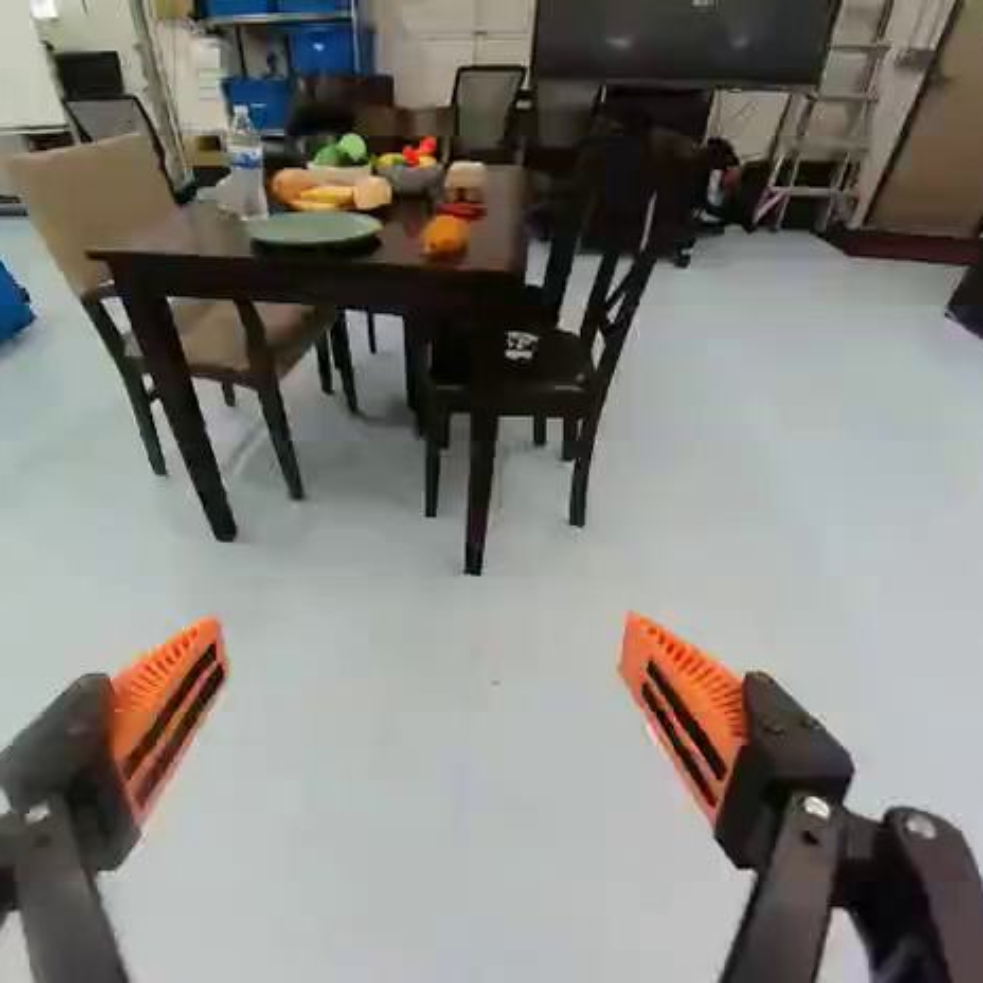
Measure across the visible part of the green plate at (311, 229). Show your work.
Real size: about 24.3 cm
Endpoints: (246, 229), (380, 229)
Size in the image = 380 - 246 = 134 px
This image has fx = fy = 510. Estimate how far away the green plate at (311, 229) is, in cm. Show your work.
Distance = focal length * real size / size in the image = 510 * 24.3 / 134 = 92.5 cm
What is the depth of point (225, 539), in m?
1.34
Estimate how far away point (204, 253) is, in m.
0.85
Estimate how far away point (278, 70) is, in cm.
377.1
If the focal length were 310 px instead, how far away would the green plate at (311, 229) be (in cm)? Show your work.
Distance = focal length * real size / size in the image = 310 * 24.3 / 134 = 56.2 cm
